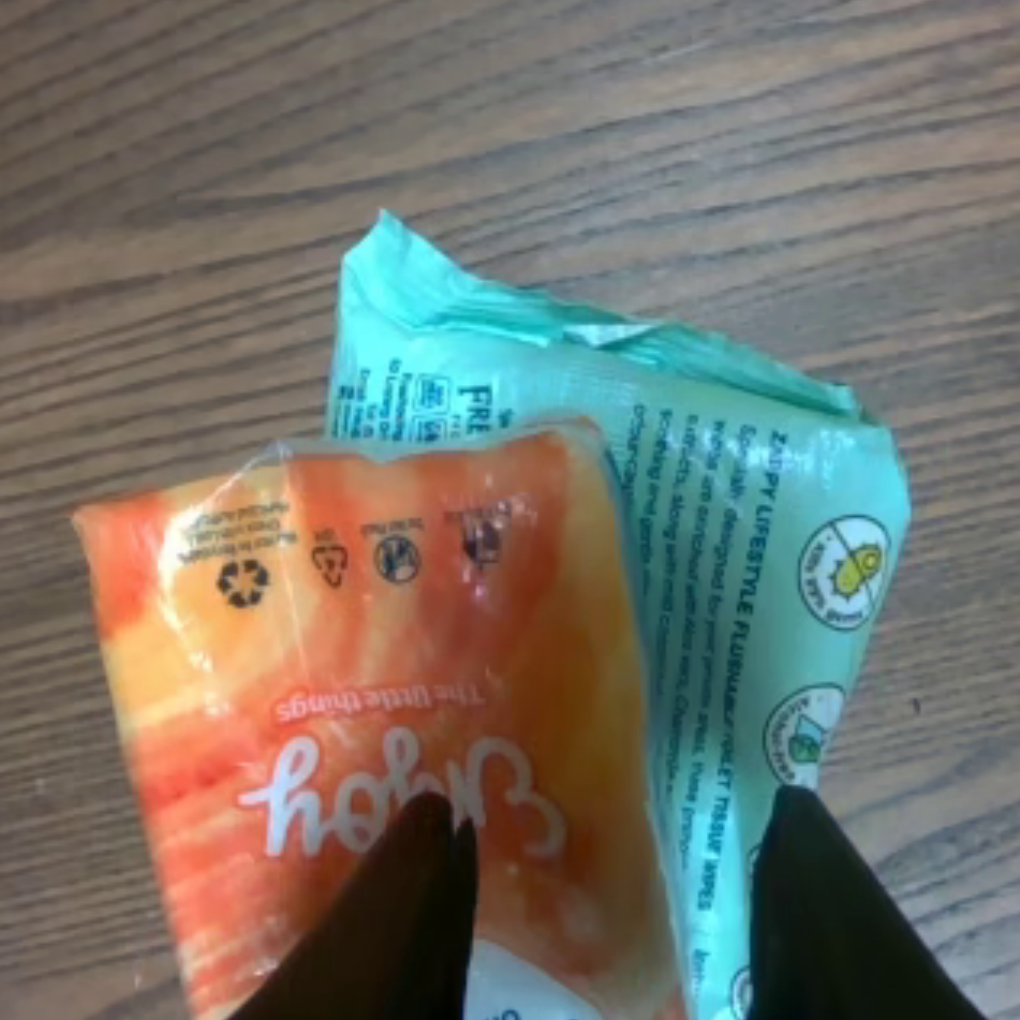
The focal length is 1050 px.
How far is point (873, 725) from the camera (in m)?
0.230
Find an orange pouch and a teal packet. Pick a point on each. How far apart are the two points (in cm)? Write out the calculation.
Orange pouch: at (365, 596), depth ≈ 9.8 cm
Teal packet: at (764, 493), depth ≈ 11.3 cm
Difference in the image plane ≈ 4.1 cm
Depth difference = 11.3 − 9.8 = 1.5 cm
Straight-line distance = √(difference in the image plane² + depth difference²) = √(4.1² + 1.5²) = 4.4 cm
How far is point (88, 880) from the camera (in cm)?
23.9
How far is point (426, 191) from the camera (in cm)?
22.9
